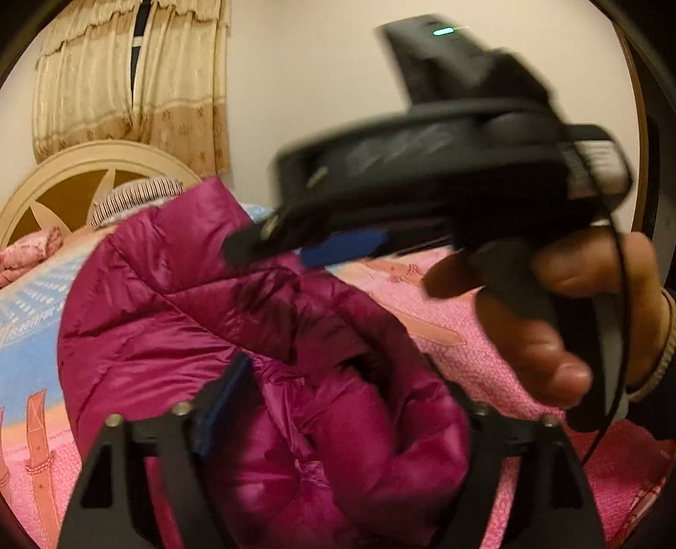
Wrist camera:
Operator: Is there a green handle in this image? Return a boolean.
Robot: False
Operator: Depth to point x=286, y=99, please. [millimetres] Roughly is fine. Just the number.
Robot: 1165
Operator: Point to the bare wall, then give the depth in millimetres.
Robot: x=321, y=85, 1034 mm
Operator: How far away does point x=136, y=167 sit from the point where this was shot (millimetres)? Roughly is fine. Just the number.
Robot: 1029
